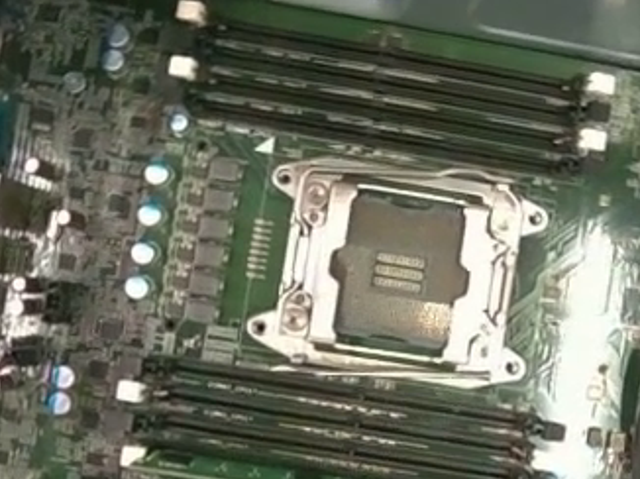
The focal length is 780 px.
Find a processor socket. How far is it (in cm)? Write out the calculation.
Location: (401, 256)
Opposite edges: (287, 257), (511, 285)
Apparent span = sqrt((511 - 287)**2 + (285 - 257)**2) = 226 px
Real span ~ 8.3 cm
Distance from the camera = focal length * real span / apparent span = 780 * 8.3 / 226 = 28.6 cm
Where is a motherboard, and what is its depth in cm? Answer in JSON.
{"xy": [315, 285], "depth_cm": 27.9}
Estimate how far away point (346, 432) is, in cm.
28.4
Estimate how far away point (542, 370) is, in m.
0.288
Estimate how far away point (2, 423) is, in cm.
28.1
